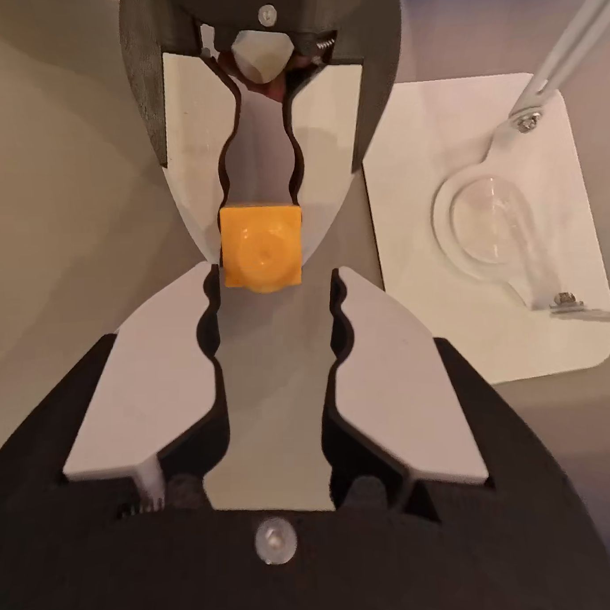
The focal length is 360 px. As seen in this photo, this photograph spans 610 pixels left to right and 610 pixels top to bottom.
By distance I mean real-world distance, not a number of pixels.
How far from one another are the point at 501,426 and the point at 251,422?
187 mm

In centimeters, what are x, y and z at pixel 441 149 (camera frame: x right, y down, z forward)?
(10.0, -11.7, 27.1)

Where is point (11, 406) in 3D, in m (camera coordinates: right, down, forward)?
(-0.186, 0.063, 0.213)

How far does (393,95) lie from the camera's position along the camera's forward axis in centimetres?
26.7

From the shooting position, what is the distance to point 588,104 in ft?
0.976

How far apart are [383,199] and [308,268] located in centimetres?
7.4

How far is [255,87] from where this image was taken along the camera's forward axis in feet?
0.547

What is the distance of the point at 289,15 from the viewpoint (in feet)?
0.373

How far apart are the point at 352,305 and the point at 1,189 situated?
0.841 feet

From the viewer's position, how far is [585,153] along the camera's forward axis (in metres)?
0.294

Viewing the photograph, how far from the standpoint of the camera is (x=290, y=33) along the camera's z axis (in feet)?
0.393

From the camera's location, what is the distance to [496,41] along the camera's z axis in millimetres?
288

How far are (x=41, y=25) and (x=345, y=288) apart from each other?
0.300 m

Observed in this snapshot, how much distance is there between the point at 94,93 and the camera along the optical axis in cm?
23.3

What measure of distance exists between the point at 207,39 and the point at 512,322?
306 mm

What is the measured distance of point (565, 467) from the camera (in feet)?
0.896

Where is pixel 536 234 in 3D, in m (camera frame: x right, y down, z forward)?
(0.165, -0.052, 0.271)
